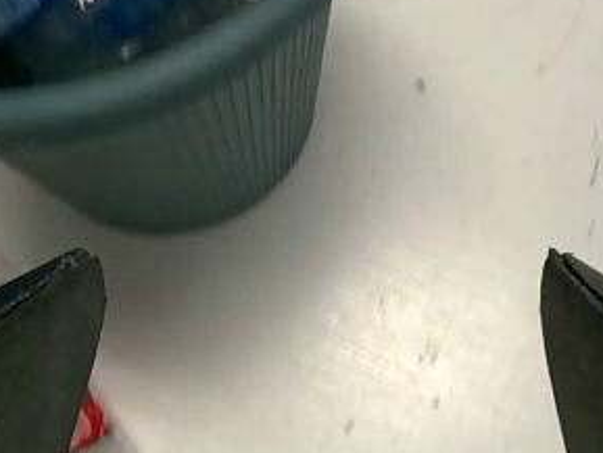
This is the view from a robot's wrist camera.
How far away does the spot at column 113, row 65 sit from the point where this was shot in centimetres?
The depth is 32.8 centimeters.
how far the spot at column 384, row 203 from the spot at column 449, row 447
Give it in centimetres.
Roughly 13.4 centimeters in a straight line.
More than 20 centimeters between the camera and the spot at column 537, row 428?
Yes.
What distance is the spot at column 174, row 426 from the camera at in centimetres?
Estimated at 43.0 centimeters.
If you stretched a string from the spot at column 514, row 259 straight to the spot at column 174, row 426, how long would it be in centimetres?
approx 20.1 centimeters
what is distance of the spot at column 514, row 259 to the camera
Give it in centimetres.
That's 44.6 centimeters.
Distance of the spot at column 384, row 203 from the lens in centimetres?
Somewhere near 45.7 centimeters.
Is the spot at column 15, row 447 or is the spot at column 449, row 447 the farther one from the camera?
The more distant is the spot at column 449, row 447.
